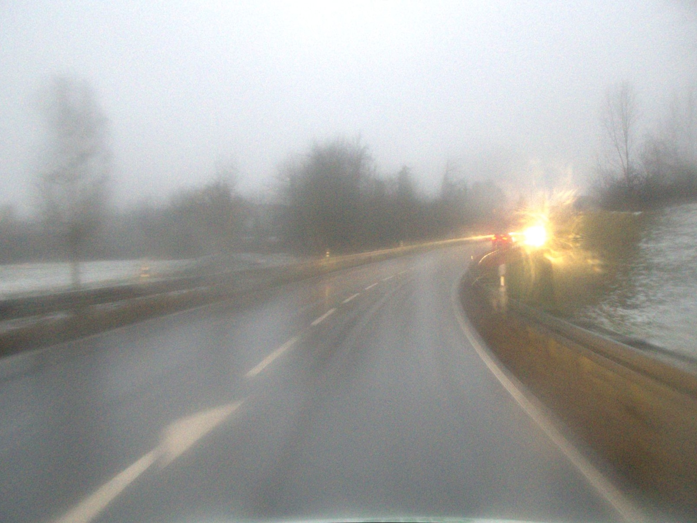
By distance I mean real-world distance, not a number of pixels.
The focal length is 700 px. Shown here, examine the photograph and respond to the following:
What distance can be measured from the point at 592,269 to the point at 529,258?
14354 millimetres

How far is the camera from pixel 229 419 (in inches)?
266

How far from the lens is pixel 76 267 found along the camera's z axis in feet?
72.4

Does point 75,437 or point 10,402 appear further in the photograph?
point 10,402

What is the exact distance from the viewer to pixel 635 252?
25217 mm

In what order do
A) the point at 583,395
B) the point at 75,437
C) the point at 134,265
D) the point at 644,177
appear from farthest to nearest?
the point at 644,177 → the point at 134,265 → the point at 583,395 → the point at 75,437

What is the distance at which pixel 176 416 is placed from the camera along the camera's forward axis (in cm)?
627

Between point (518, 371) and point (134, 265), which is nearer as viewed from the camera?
point (518, 371)

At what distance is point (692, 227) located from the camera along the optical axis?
980 inches

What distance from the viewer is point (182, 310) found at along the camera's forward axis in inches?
685

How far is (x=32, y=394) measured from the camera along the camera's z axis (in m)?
7.91

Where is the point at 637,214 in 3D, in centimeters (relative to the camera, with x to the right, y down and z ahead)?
(1235, -193, 2946)

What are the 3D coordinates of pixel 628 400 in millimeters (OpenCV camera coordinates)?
(3244, 1530, 7999)

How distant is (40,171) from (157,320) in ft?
29.1

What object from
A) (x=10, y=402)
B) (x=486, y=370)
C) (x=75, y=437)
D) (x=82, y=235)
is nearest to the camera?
(x=75, y=437)

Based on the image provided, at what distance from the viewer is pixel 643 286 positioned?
76.0 feet

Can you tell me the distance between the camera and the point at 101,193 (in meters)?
22.1

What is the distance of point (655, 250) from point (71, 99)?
20.3 meters

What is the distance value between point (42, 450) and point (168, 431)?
104 cm

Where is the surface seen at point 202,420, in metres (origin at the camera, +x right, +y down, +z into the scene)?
(-1.34, 1.40, 6.56)

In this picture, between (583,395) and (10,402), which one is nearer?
(10,402)

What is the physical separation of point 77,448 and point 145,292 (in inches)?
453

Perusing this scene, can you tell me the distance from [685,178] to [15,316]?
2766 centimetres
